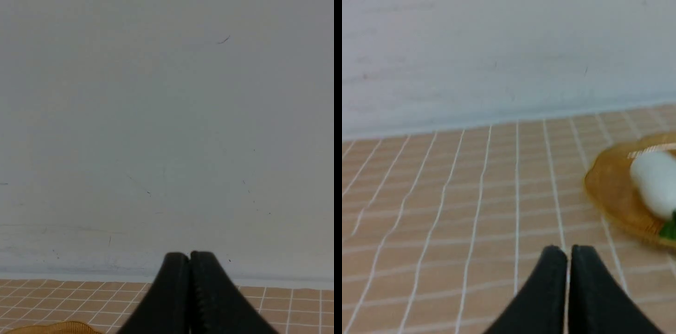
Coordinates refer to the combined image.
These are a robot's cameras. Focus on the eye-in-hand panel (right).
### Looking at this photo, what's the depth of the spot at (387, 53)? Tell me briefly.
Roughly 62.7 centimeters from the viewpoint.

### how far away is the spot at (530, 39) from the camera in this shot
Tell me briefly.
Roughly 61.2 centimeters.

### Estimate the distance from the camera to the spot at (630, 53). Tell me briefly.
About 61.8 centimeters.

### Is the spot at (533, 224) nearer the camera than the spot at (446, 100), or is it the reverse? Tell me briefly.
The spot at (533, 224).

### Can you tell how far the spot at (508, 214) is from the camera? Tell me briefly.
40.1 centimeters or so.

